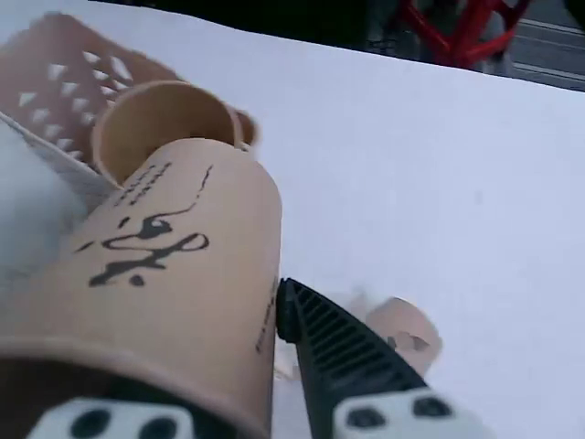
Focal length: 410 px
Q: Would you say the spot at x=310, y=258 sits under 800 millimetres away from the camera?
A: Yes.
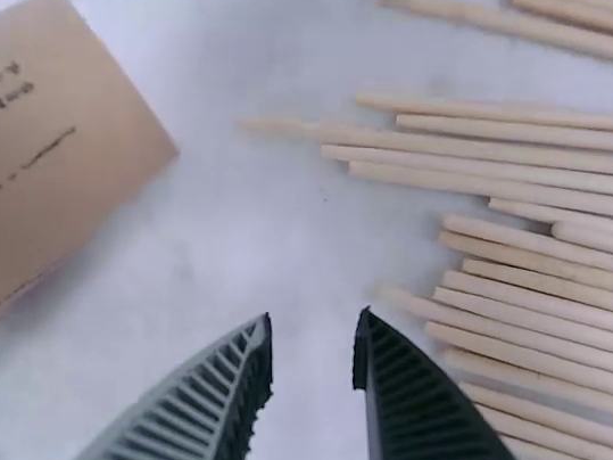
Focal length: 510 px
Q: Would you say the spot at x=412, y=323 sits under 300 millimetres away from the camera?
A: Yes.
